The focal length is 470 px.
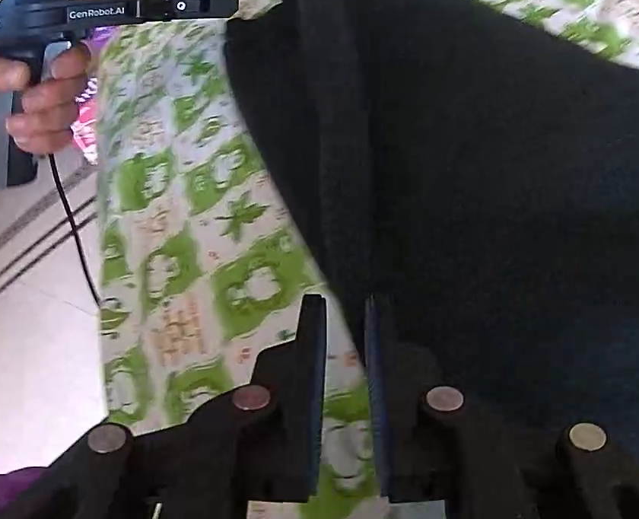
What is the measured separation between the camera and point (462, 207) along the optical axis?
0.163 meters

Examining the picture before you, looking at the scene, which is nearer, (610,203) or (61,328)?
(610,203)

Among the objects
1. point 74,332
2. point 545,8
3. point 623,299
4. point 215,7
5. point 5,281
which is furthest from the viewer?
point 5,281

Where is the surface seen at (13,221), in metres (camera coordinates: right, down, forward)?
(-1.713, -0.143, 2.217)

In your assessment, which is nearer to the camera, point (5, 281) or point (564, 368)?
point (564, 368)

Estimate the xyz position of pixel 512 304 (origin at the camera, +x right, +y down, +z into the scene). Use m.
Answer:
(0.061, 0.016, 0.142)

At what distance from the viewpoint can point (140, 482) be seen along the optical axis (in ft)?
0.237

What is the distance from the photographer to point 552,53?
0.580ft

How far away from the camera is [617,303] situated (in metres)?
0.124

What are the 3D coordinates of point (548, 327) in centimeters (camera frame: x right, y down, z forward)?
(7.0, 2.3, 13.3)

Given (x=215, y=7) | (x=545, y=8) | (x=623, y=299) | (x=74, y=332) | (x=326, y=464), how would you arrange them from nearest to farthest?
(x=623, y=299)
(x=326, y=464)
(x=545, y=8)
(x=215, y=7)
(x=74, y=332)

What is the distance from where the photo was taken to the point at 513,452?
70mm

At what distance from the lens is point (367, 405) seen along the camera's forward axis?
155 mm

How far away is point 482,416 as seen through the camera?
0.250 feet

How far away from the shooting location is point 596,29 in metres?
0.192

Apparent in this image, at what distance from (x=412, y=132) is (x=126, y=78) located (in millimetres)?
336

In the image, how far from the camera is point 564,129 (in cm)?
15.5

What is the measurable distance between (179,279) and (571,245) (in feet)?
0.580

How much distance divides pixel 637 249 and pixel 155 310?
0.212 m

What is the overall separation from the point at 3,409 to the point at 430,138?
6.466 ft

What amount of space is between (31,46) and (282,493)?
28.7 cm

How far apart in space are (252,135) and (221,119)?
0.128 feet
